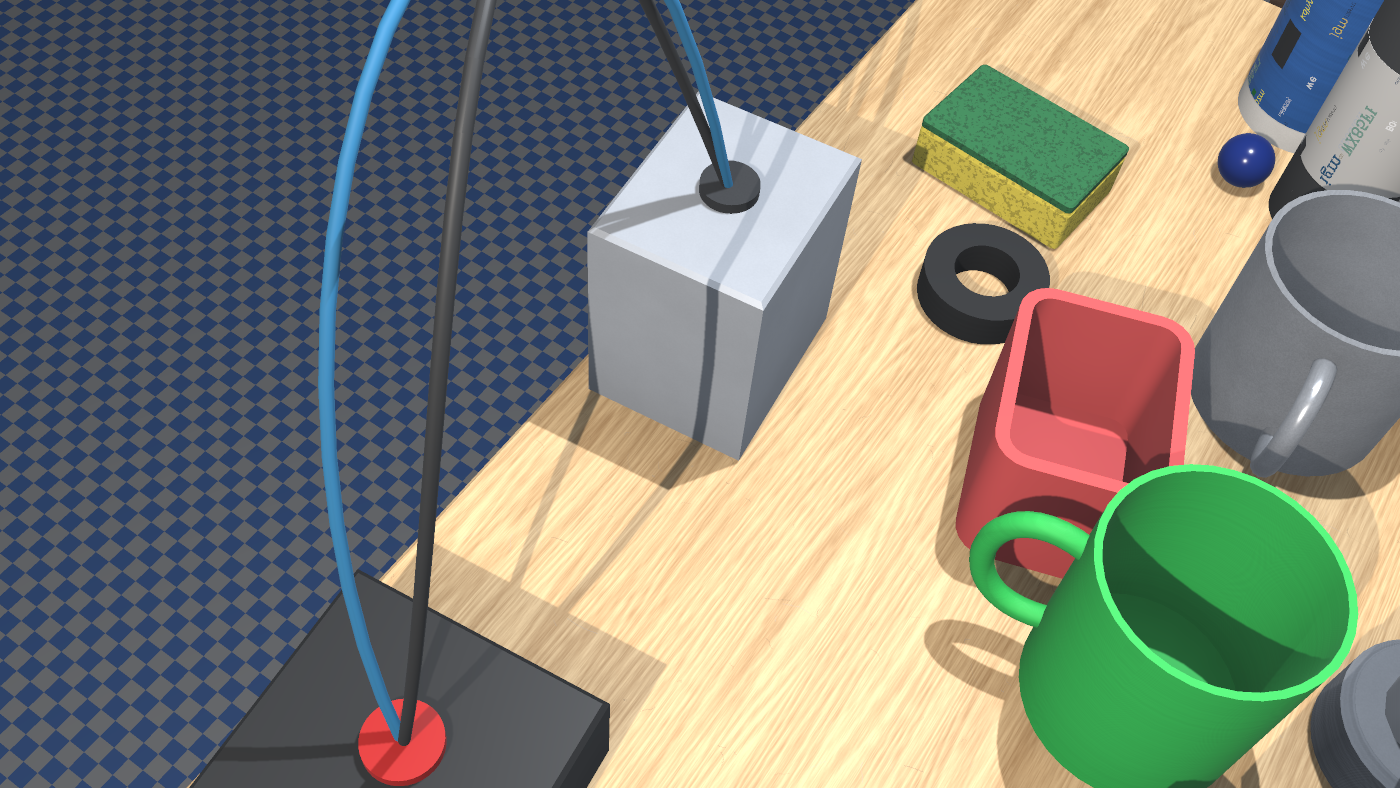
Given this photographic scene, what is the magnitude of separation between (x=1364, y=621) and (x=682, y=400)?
30.8 cm

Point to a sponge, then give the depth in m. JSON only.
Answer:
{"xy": [1019, 155], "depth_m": 0.688}

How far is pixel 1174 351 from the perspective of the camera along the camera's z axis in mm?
580

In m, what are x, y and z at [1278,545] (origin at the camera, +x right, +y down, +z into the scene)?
(0.216, 0.057, 0.511)

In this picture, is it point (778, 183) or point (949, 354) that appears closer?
point (778, 183)

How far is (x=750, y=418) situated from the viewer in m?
0.593

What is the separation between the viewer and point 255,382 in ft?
5.253

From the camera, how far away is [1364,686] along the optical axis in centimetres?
53.1

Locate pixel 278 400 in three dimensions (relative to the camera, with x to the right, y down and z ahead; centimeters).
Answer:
(-49.0, 0.8, 158.9)

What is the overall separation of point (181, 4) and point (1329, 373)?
1.812 meters

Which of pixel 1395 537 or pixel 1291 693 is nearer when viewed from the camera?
pixel 1291 693

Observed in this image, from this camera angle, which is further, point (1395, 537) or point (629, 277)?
point (1395, 537)

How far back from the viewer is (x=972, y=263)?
682 millimetres

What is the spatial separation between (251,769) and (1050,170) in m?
0.461

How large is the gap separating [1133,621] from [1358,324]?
7.88 inches

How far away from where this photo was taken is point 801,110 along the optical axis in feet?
6.302

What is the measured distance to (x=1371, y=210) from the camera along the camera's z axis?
0.608 m

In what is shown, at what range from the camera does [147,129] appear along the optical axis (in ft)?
5.973
